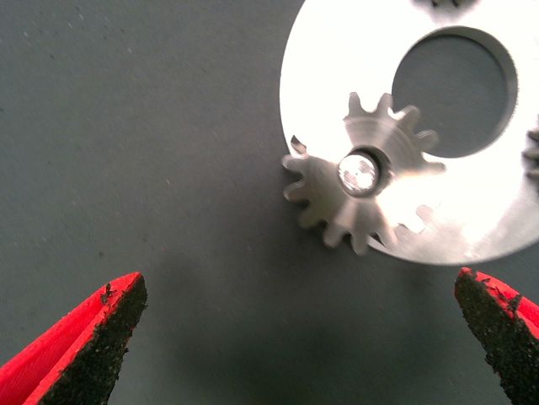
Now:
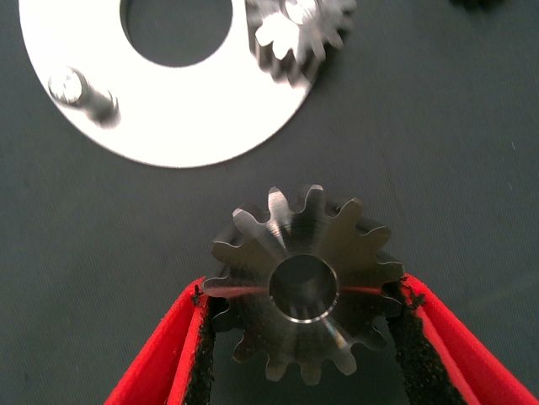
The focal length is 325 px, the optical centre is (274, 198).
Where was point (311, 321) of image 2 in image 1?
moved
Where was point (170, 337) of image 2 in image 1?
on the gripper
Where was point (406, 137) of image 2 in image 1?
out of view
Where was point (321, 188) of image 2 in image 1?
moved
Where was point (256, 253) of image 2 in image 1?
moved
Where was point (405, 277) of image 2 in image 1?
on the gripper
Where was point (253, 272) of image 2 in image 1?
moved
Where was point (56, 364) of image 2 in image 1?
out of view
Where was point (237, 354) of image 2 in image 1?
on the gripper
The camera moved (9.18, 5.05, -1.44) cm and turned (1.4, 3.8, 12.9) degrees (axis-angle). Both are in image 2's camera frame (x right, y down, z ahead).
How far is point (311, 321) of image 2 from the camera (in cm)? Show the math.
Same point in image 1: it moved, so can't triangulate
Estimated depth ≈ 7.9 cm
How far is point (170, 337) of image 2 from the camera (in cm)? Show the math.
Same point in image 1: it moves with the camera, so can't triangulate
Estimated depth ≈ 7.0 cm
